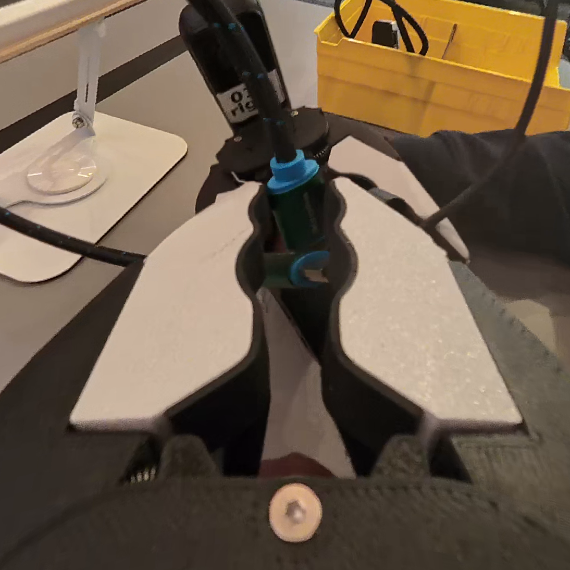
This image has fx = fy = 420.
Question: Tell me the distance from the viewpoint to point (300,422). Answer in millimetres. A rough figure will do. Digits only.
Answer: 291

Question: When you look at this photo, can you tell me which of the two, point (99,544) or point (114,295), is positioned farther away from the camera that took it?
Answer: point (114,295)

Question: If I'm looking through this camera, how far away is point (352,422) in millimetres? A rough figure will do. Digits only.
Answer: 79

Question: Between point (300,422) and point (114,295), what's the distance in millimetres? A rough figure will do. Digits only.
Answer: 226

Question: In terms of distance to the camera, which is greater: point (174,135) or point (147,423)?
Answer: point (174,135)

